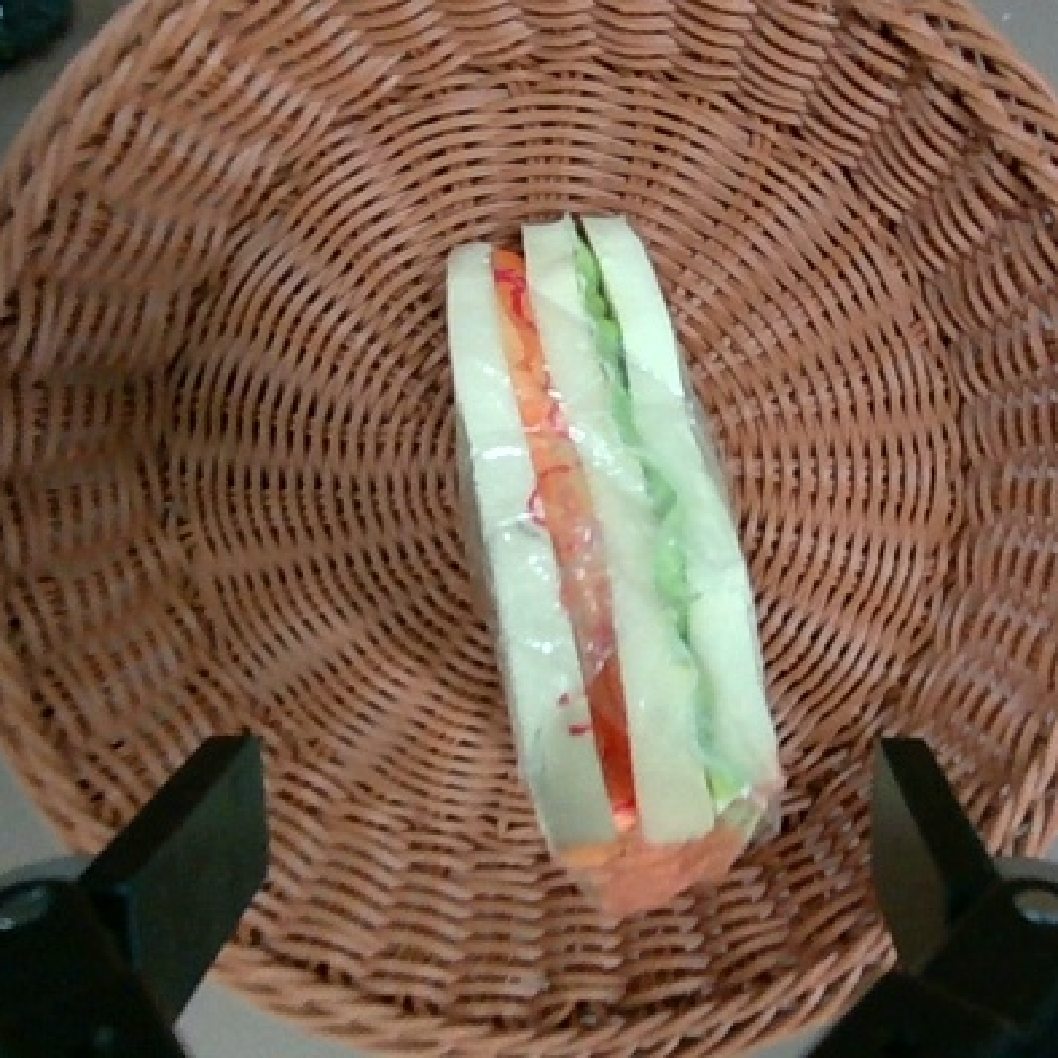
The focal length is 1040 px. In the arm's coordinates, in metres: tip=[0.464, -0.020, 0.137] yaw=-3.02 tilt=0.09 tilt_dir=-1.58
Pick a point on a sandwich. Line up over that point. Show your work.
Sandwich: pixel (613, 562)
Going straight down, the gripper lands at: (584, 709)
Error right in the picture: about 0.006 m
Error up in the picture: about 0.023 m
Picture right, in the arm's axes = (cos(yaw), sin(yaw)) = (cos(-3.02), sin(-3.02)) = (-0.993, -0.121)
Picture up, in the arm's axes = (-sin(yaw), cos(yaw)) = (0.121, -0.993)
Move = error right * picture right + error up * picture up = 0.006 * (-0.993, -0.121) + 0.023 * (0.121, -0.993) = (-0.003, -0.024) m
New position = tip + move = (0.464, -0.020) + (-0.003, -0.024) = (0.461, -0.044) m
Length of the move = sqrt((-0.003)^2 + (-0.024)^2) = 0.024 m
Lined up before the move (within 0.02 m)? 0.024 >= 0.02, so no
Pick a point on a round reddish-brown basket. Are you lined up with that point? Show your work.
Round reddish-brown basket: pixel (191, 479)
Going straight down, the gripper lands at: (584, 709)
Error right in the picture: about -0.111 m
Error up in the picture: about 0.031 m
Picture right, in the arm's axes = (cos(yaw), sin(yaw)) = (cos(-3.02), sin(-3.02)) = (-0.993, -0.121)
Picture up, in the arm's axes = (-sin(yaw), cos(yaw)) = (0.121, -0.993)
Move = error right * picture right + error up * picture up = -0.111 * (-0.993, -0.121) + 0.031 * (0.121, -0.993) = (0.114, -0.017) m
New position = tip + move = (0.464, -0.020) + (0.114, -0.017) = (0.578, -0.037) m
Length of the move = sqrt(0.114^2 + (-0.017)^2) = 0.115 m
Lined up (within 0.02 m)? 0.115 >= 0.02, so no
